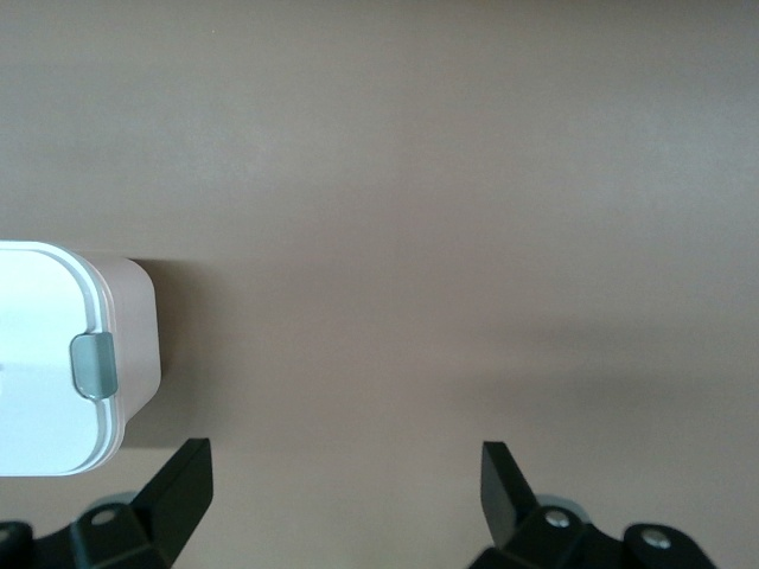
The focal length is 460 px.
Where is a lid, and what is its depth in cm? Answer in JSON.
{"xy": [59, 426], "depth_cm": 43.7}
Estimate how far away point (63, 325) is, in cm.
42.3
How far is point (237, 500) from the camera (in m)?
0.63
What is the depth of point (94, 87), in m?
0.55
